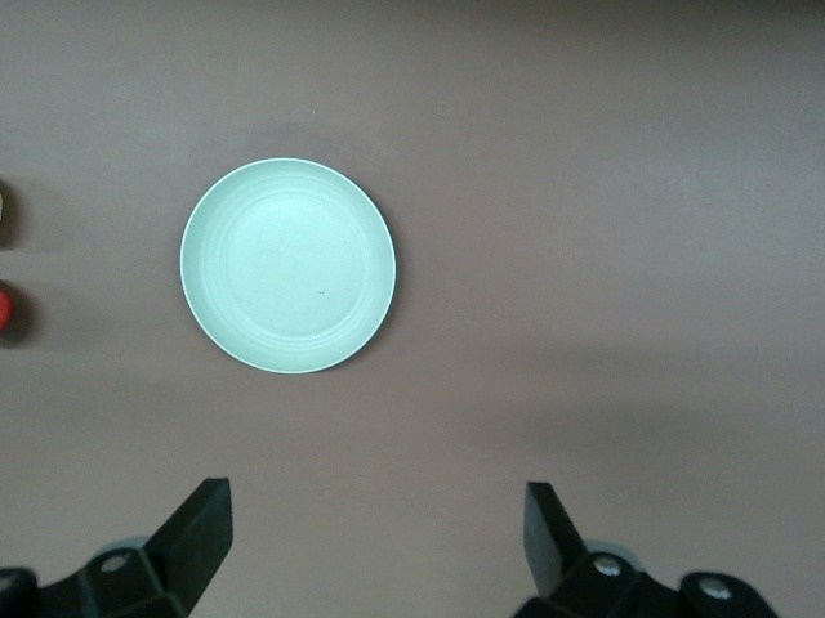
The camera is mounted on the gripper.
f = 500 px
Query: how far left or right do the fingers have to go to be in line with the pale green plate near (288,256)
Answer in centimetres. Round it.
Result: 12 centimetres to the left
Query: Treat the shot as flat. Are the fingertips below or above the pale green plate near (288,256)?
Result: below
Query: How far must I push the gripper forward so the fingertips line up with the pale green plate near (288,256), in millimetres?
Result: 389 millimetres
